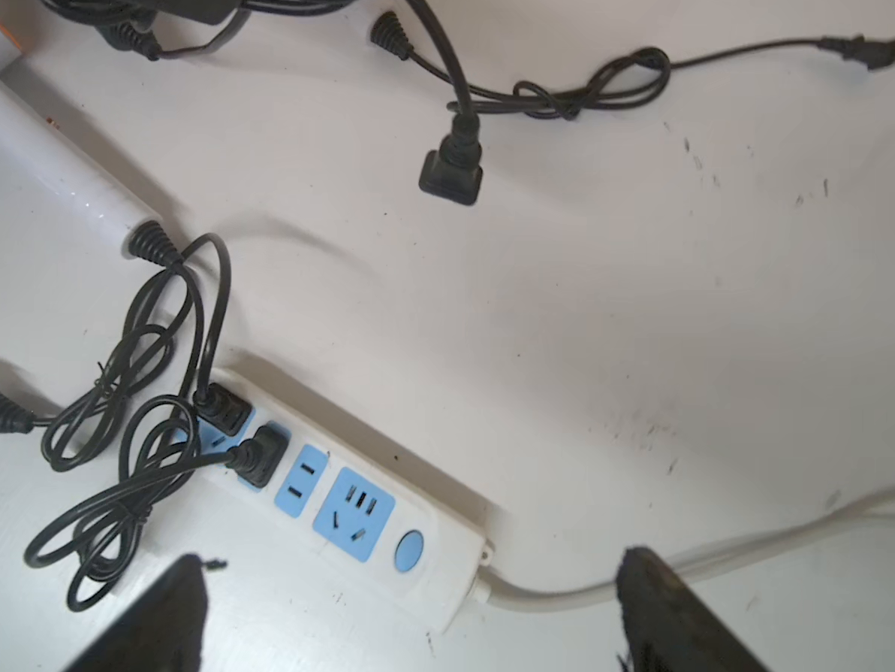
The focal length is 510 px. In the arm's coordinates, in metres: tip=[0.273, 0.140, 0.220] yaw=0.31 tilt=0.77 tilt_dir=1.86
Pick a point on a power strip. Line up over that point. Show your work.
Power strip: at (357, 515)
Where the gripper would land: (398, 514)
Gap right in the picture ≈ -0.021 m
Gap up in the picture ≈ -0.001 m
Picture right, in the arm's axes = (cos(yaw), sin(yaw)) = (cos(0.31), sin(0.31)) = (0.952, 0.305)
Picture up, in the arm's axes = (-sin(yaw), cos(yaw)) = (-0.305, 0.952)
Move = gap right × picture right + gap up × picture up = -0.021 × (0.952, 0.305) + (-0.001) × (-0.305, 0.952) = (-0.020, -0.007) m
New position = tip + move = (0.273, 0.140) + (-0.020, -0.007) = (0.253, 0.133) m
Length of the move = √((-0.020)² + (-0.007)²) = 0.021 m
Lined up to begin with (within 0.02 m)? 0.021 ≥ 0.02, so no
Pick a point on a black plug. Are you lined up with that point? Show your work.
Black plug: at (256, 455)
Where the gripper would land: (398, 514)
Gap right in the picture ≈ -0.074 m
Gap up in the picture ≈ 0.027 m
Picture right, in the arm's axes = (cos(yaw), sin(yaw)) = (cos(0.31), sin(0.31)) = (0.952, 0.305)
Picture up, in the arm's axes = (-sin(yaw), cos(yaw)) = (-0.305, 0.952)
Move = gap right × picture right + gap up × picture up = -0.074 × (0.952, 0.305) + 0.027 × (-0.305, 0.952) = (-0.079, 0.003) m
New position = tip + move = (0.273, 0.140) + (-0.079, 0.003) = (0.194, 0.143) m
Length of the move = √((-0.079)² + 0.003²) = 0.079 m
Lined up (within 0.02 m)? 0.079 ≥ 0.02, so no
